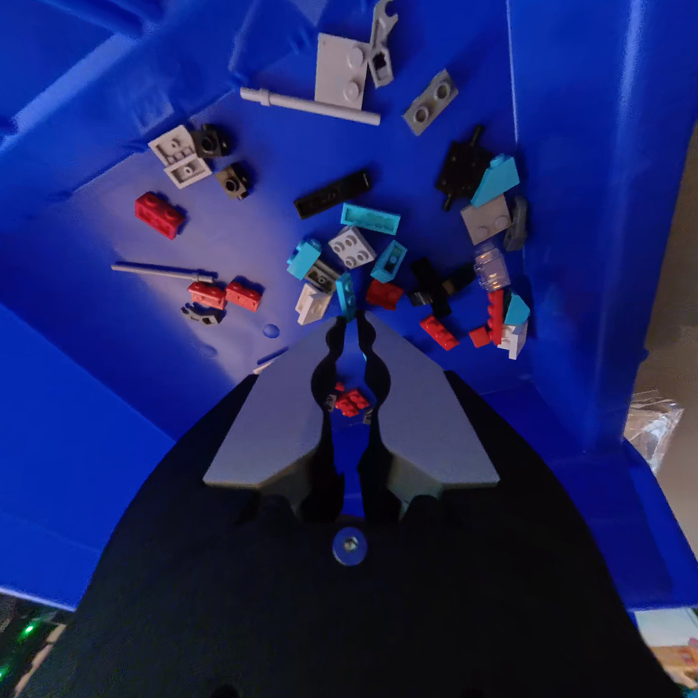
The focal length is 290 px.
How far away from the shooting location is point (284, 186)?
0.392 ft

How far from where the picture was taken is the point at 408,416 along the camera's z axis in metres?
0.080

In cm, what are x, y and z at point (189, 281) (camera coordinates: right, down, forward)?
(-8.0, -3.4, 14.7)

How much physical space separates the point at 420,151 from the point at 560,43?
45 millimetres

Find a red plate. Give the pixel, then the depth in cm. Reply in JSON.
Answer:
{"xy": [351, 402], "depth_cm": 18.8}

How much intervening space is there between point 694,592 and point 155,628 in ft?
0.561

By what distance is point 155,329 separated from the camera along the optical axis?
0.166 m

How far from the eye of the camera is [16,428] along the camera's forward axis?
0.154 meters

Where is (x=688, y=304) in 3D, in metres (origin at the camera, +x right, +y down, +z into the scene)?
(0.171, -0.022, 0.147)

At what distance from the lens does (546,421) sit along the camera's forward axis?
0.527 ft

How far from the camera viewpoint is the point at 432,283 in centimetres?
13.7

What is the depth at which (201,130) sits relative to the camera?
0.334 ft

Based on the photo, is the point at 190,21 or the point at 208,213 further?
the point at 208,213

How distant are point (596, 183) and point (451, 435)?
0.257 feet

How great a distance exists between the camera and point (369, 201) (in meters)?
0.122

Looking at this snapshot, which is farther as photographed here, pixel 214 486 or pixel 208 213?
pixel 208 213

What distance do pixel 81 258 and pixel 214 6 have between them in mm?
132

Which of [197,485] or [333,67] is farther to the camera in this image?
[333,67]
